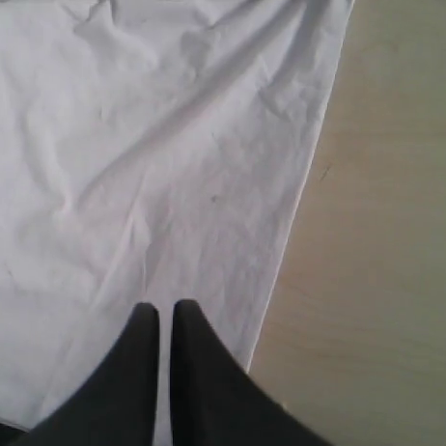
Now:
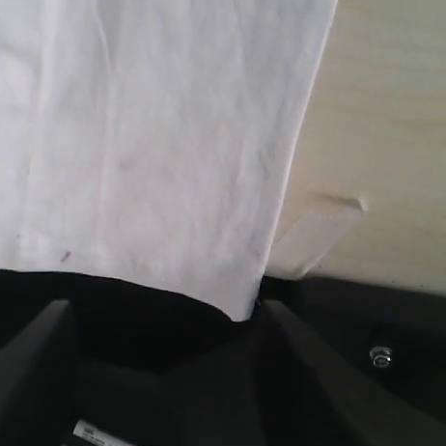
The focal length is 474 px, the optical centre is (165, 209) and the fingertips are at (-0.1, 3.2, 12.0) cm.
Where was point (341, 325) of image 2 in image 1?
out of view
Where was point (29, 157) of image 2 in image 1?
[73, 338]
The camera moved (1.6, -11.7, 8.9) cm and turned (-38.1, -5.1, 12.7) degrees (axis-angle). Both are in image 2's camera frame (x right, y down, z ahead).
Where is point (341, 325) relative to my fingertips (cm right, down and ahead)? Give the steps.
Match in image 1: out of view, so can't triangulate
Estimated depth ≈ 20.7 cm
Right of the camera = (x - centre x) · depth / focal length = (341 - 165) · 20.7 / 474 = 7.7 cm
Down from the camera = (y - centre y) · depth / focal length = (325 - 209) · 20.7 / 474 = 5.1 cm
From the fingertips = (right, down, depth) - fingertips = (7.7, 5.1, 20.7) - (-0.1, 3.2, 12.0) = (7.8, 1.9, 8.7) cm
Between the fingers? no
